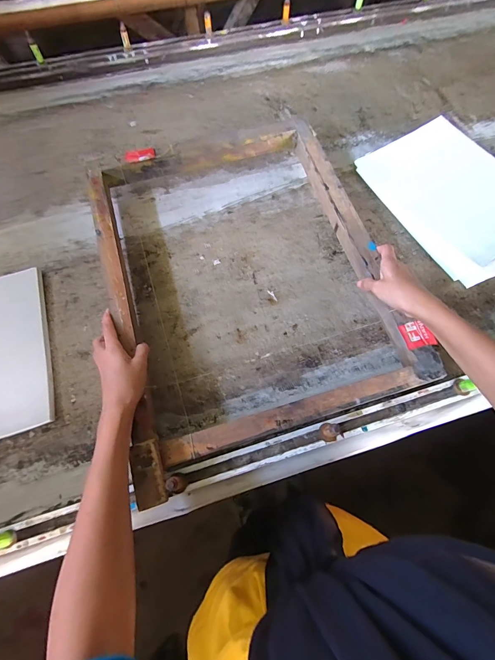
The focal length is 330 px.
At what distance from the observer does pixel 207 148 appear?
22.57 inches

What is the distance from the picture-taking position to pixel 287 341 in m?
0.502

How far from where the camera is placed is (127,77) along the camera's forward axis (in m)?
0.732

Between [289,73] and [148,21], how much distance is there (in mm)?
579

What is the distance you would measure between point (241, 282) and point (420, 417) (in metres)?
0.323

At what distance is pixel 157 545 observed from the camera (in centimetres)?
113.2

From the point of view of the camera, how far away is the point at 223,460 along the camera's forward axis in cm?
40.3

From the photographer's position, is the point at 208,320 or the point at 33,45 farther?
the point at 33,45

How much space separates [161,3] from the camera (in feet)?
3.052

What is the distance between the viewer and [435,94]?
2.401 ft

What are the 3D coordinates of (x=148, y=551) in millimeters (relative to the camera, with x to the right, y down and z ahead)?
(-327, 732, 1117)

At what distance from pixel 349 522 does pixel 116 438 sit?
0.328m

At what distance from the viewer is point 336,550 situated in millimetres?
383

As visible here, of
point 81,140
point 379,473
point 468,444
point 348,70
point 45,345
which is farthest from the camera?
point 379,473

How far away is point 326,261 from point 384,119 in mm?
389

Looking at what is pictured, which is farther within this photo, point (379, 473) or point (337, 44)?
point (379, 473)

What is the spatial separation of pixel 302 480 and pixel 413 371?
3.284ft

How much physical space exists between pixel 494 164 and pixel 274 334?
1.573 feet

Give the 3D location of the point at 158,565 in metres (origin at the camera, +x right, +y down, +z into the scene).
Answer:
(-0.294, 0.777, 1.116)

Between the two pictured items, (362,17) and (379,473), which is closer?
(362,17)

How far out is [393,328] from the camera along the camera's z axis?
471mm

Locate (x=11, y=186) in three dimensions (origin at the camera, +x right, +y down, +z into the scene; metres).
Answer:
(-0.444, -0.270, 0.611)

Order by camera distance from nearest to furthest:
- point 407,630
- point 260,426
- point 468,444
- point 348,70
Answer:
point 407,630
point 260,426
point 348,70
point 468,444
